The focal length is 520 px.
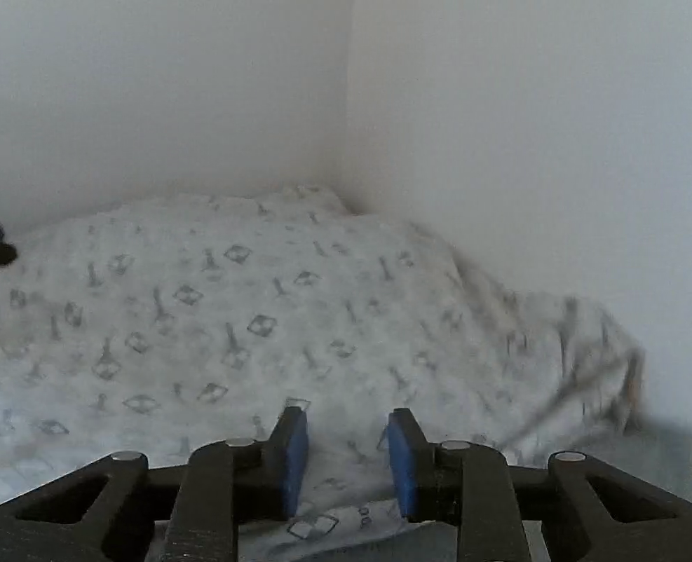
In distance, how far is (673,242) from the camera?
191 millimetres

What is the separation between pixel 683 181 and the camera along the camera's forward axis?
18.3 cm

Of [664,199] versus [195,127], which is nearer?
[664,199]

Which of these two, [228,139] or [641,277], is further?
[228,139]

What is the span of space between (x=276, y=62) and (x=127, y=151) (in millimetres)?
120

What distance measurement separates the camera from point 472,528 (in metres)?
0.069

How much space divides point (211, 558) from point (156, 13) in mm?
344

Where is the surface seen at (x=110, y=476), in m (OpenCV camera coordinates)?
(-0.040, 0.033, 0.079)

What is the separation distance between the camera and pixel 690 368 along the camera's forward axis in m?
0.183

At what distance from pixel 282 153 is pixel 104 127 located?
0.132 m

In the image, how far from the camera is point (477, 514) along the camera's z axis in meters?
0.072

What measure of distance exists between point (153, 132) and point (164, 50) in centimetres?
5.8

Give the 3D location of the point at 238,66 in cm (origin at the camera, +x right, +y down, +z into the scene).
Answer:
(-7.2, -14.8, 33.7)

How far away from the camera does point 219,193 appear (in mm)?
366

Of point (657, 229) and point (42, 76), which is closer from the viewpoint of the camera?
point (657, 229)

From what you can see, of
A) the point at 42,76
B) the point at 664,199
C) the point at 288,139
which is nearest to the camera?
the point at 664,199

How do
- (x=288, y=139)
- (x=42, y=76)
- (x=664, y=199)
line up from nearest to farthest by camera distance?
(x=664, y=199), (x=42, y=76), (x=288, y=139)

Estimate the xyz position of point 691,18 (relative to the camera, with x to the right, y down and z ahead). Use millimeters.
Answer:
(142, -111, 163)

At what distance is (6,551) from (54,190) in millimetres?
329

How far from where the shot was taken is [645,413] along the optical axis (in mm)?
202

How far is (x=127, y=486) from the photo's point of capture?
3.03 inches

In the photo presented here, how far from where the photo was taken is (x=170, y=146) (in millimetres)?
339

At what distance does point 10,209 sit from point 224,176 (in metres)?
0.159
